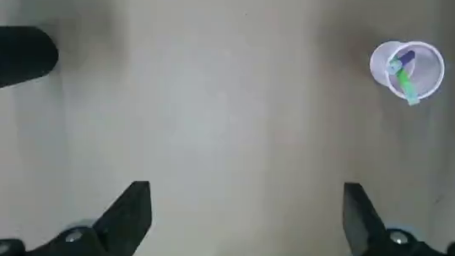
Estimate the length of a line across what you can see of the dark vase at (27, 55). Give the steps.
Real size ≈ 9.3 cm
Edge pixels: (27, 26), (27, 80)
Size in the image = 80 − 26 = 54 px
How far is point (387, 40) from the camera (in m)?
0.585
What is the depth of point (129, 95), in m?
0.608
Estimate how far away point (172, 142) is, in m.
0.622
